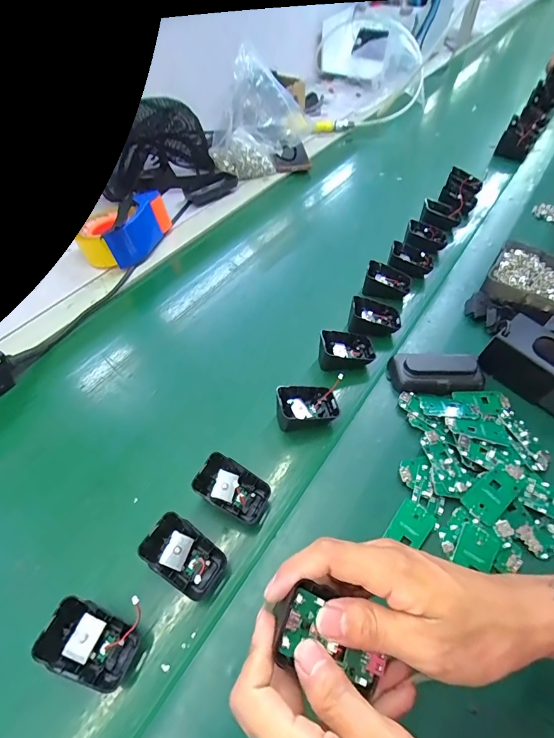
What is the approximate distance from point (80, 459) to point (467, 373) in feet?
1.67

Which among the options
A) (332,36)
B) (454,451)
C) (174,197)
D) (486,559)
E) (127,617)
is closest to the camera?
(486,559)

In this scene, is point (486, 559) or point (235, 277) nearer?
point (486, 559)

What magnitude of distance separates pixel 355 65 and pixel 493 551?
1388 mm

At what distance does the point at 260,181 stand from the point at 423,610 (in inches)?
31.98

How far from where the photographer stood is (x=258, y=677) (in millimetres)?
186

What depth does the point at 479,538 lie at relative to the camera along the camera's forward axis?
345mm

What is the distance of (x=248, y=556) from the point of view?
1.153ft

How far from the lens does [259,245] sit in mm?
661

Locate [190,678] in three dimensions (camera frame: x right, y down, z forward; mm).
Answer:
(-67, 239, 293)

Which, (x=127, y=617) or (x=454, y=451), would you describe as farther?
(x=127, y=617)

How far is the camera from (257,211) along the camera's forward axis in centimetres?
79.1

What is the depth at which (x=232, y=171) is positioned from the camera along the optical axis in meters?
0.80

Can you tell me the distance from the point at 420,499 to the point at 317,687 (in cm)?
22.1

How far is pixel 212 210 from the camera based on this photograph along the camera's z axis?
73.4 cm

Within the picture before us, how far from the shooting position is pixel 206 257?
0.75 meters

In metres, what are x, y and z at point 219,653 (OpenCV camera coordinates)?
(-0.045, 0.223, 0.298)

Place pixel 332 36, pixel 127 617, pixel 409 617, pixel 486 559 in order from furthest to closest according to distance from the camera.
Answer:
pixel 332 36, pixel 127 617, pixel 486 559, pixel 409 617

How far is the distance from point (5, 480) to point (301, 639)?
42.3 cm

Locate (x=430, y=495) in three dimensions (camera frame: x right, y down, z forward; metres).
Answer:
(0.150, 0.124, 0.371)

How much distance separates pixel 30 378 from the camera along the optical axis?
500 millimetres

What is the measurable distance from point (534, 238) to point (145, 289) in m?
0.70

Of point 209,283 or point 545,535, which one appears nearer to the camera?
point 545,535
